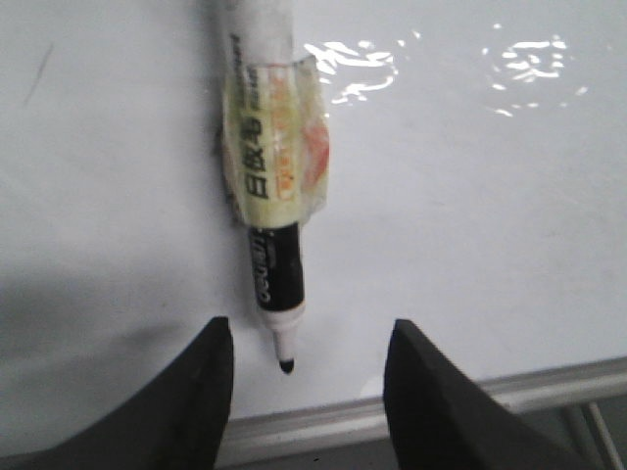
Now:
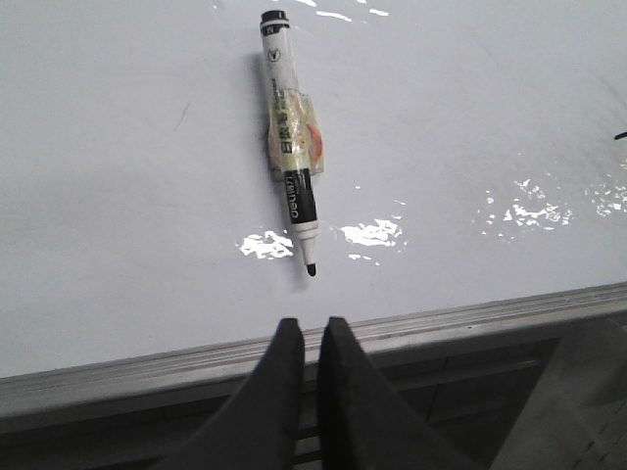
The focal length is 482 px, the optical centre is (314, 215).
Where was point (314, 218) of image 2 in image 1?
[299, 301]
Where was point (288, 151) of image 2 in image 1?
[259, 194]
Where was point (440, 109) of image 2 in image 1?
[559, 81]
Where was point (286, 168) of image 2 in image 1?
[254, 223]
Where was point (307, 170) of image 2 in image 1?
[293, 227]
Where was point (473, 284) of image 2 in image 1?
[527, 350]
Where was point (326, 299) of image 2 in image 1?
[307, 376]
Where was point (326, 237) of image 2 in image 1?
[317, 294]
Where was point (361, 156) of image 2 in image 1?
[396, 164]
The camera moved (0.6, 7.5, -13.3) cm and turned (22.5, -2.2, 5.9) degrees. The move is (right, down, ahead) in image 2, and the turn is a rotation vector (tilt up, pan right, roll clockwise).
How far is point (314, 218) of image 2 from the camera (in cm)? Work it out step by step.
In image 1: (299, 301)
Lens distortion: small
Without the rotation = (299, 301) rotated by (-22.5, 2.2, -5.9) degrees = (338, 523)
Disparity in y = 523 - 218 = 305 px
Pixels from centre = 523 - 215 = 308 px
Depth = (focal length × move down - pixels from centre × move ahead) / disparity = (482 × 7.5 - 308 × (-13.3)) / 305 = (3615 - (-4096.4)) / 305 = 7711.4 / 305 = 25.3 cm
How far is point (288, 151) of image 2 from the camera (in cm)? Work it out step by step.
In image 1: (259, 194)
Lens distortion: small
Without the rotation = (259, 194) rotated by (-22.5, 2.2, -5.9) degrees = (283, 395)
Disparity in y = 395 - 151 = 244 px
Pixels from centre = 395 - 215 = 180 px
Depth = (focal length × move down - pixels from centre × move ahead) / disparity = (482 × 7.5 - 180 × (-13.3)) / 244 = (3615 - (-2394)) / 244 = 6009 / 244 = 24.6 cm
